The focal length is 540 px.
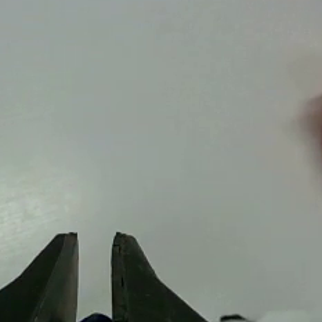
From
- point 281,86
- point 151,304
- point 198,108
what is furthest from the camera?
point 281,86

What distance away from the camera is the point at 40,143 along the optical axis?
1.404 feet

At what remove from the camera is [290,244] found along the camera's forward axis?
1.959 ft

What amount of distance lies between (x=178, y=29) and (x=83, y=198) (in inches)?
8.49

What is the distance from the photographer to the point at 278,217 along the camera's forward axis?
59.3 centimetres

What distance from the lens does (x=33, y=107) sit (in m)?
0.431

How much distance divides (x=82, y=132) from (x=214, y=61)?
0.193m

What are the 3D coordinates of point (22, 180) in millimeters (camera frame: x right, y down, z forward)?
(-107, 15, 411)

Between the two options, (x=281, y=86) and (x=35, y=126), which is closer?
(x=35, y=126)

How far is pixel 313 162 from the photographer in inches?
25.76

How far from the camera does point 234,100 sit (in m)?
0.588

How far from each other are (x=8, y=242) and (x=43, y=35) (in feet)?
0.580

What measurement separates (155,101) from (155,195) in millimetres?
90

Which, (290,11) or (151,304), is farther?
(290,11)

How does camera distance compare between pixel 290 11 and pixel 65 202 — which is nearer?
pixel 65 202

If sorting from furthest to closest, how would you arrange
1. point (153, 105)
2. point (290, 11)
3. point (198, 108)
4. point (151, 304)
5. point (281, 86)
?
point (290, 11), point (281, 86), point (198, 108), point (153, 105), point (151, 304)

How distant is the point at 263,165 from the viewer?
0.596 m

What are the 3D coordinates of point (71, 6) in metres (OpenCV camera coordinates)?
(-0.080, -0.136, 0.476)

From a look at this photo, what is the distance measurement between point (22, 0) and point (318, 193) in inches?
15.69

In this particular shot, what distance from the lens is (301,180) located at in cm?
63.4

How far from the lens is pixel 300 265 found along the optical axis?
0.599 meters

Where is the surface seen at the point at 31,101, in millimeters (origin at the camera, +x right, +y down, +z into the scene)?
(-105, -48, 430)

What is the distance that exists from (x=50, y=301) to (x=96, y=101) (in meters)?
0.385
